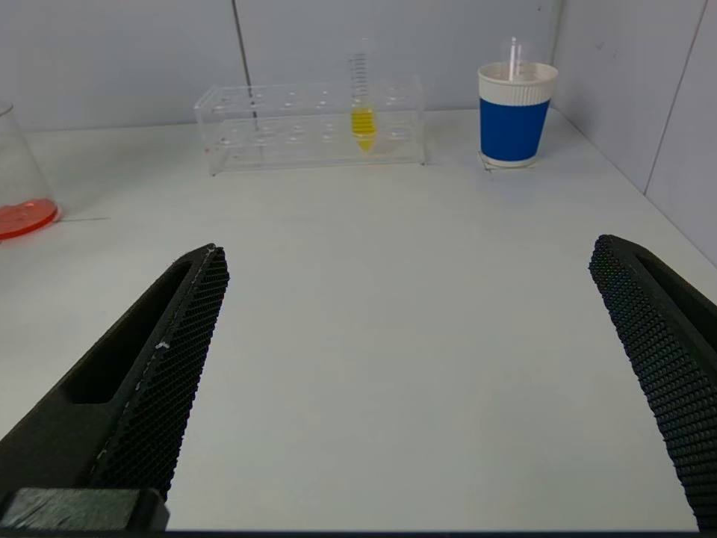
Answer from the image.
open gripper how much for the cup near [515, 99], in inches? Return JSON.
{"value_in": 2.5}

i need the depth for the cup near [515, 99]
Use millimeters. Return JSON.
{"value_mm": 460}

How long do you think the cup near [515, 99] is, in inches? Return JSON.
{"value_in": 3.9}

